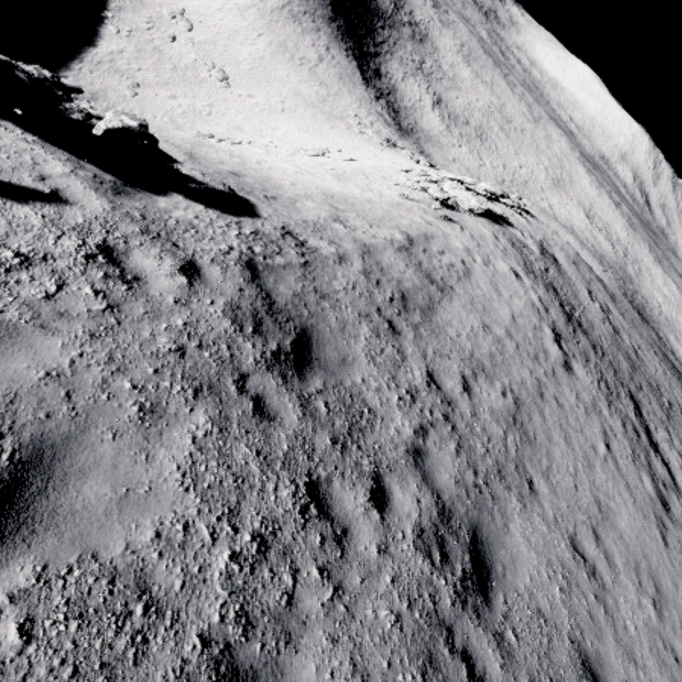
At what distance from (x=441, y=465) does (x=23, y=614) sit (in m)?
5.67

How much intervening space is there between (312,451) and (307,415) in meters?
0.56

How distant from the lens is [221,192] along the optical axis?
1050cm

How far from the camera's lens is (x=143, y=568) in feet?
14.5

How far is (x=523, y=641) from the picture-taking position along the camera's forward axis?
656 cm

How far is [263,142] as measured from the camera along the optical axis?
42.3m

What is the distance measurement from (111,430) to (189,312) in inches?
80.5

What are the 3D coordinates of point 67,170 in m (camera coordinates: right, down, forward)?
(-4.07, -2.56, 7.73)

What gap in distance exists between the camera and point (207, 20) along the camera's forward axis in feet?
188

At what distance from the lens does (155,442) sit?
522cm

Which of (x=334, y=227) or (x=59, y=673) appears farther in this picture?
(x=334, y=227)

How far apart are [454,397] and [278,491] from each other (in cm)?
476

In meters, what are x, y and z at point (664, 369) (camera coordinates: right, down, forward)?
(17.01, 1.52, 24.08)

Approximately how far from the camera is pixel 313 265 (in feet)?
30.9

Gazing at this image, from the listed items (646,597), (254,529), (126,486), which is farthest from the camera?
(646,597)

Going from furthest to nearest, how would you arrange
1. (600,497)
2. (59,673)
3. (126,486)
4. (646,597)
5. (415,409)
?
(600,497), (646,597), (415,409), (126,486), (59,673)

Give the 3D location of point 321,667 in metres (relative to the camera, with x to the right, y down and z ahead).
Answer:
(-0.17, 3.20, 4.77)

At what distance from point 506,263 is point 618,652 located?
13405 mm

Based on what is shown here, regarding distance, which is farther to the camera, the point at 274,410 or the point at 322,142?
the point at 322,142

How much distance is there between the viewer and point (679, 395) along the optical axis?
22579mm

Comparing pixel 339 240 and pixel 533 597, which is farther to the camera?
pixel 339 240

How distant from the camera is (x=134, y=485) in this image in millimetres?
4827

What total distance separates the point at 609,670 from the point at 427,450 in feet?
14.6
